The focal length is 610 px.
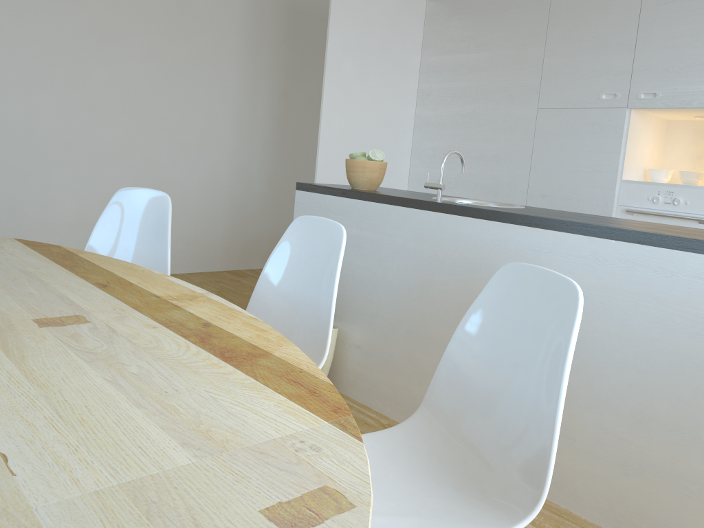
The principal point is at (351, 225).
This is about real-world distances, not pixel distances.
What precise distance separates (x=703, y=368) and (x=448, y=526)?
1.05 metres

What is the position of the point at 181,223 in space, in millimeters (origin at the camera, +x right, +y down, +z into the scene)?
(-1437, -21, 5139)

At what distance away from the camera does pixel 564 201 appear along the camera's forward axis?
3950 mm

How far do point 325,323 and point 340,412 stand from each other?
0.87 meters

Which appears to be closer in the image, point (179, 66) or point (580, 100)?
point (580, 100)

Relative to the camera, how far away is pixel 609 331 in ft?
6.28

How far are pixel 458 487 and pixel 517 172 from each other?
3.27 m

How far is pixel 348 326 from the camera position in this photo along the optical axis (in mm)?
2813

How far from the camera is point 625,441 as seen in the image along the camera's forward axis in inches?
73.8

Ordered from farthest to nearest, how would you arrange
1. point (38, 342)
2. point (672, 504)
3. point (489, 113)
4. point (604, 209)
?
1. point (489, 113)
2. point (604, 209)
3. point (672, 504)
4. point (38, 342)

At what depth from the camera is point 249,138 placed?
547 cm

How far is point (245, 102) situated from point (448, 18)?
191 cm

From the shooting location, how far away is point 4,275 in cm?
149

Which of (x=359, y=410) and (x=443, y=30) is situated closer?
(x=359, y=410)

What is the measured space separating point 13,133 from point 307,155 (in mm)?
2578

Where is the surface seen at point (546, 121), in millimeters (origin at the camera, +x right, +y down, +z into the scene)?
(1292, -694, 4048)

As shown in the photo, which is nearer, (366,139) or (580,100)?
(580,100)

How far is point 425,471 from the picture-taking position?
1268mm

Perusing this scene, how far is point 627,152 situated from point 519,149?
0.72m

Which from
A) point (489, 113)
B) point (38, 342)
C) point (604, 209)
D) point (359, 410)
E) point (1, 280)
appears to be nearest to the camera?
point (38, 342)

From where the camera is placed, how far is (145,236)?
2.39 meters

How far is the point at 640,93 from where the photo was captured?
3.59 m

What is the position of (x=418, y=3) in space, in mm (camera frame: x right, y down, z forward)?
(518, -1736, 4748)
